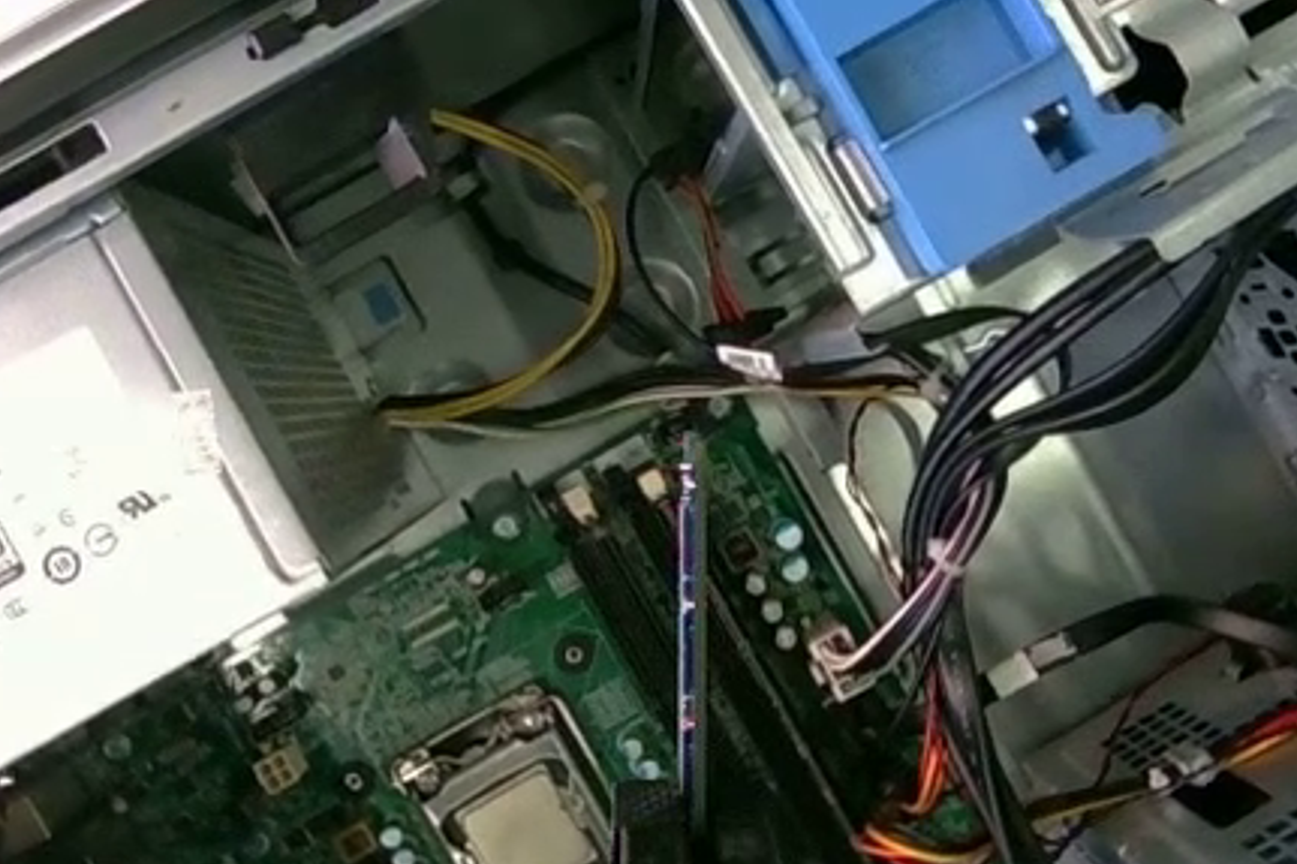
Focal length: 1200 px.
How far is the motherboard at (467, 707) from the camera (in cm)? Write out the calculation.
Real span ≈ 22.3 cm
Endpoints: (34, 787), (807, 646)
Span in the image = √((807 − 34)² + (787 − 646)²) = 786 px
Depth = focal length × real span / span in the image = 1200 × 22.3 / 786 = 34.0 cm
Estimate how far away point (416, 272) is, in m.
0.365
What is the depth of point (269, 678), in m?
0.350
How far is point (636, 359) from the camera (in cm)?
36.0
